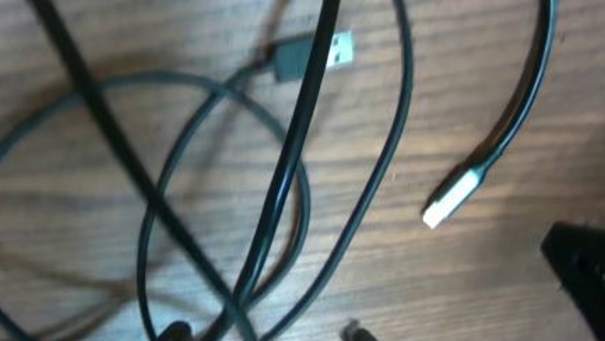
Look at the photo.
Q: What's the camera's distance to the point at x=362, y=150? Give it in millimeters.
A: 193 mm
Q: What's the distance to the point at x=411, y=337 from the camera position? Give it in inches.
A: 9.1 in
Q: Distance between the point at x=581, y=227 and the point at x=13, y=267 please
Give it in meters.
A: 0.224 m
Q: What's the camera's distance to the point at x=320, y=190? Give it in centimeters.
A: 19.3 cm
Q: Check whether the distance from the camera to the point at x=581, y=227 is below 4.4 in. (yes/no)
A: No
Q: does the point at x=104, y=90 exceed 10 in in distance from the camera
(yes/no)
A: No
